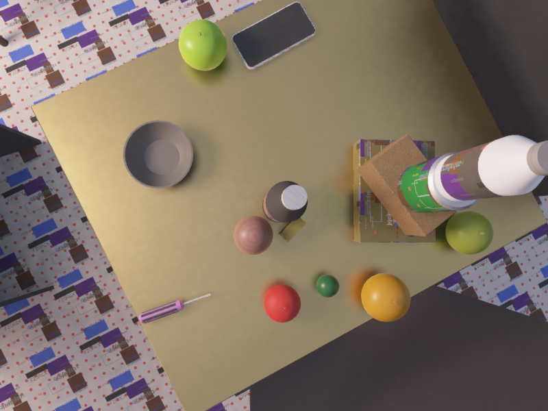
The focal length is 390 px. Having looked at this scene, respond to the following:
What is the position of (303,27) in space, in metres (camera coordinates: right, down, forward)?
(0.053, -0.324, 0.717)

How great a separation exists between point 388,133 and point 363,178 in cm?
11.8

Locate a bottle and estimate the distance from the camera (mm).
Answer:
(493, 169), 379 mm

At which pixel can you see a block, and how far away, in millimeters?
(292, 229), 677 millimeters

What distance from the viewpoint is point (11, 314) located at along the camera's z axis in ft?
4.60

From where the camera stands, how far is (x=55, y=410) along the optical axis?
4.581ft

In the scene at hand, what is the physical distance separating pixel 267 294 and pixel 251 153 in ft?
0.82

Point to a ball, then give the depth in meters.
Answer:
(253,235), 0.634 meters

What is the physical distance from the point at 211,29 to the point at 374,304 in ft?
1.71

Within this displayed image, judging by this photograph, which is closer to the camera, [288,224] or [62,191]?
[288,224]

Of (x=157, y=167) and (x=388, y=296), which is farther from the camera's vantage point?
(x=157, y=167)

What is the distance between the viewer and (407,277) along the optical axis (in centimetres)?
71.7

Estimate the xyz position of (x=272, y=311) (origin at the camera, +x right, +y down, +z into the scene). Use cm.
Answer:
(-0.3, 17.3, 64.5)

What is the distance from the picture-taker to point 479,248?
0.67 metres

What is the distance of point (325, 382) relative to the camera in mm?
1154

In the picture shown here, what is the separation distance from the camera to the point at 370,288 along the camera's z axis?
2.150ft

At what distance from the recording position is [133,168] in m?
0.67

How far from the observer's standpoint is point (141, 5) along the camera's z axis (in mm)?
1486

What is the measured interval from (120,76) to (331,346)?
1103mm
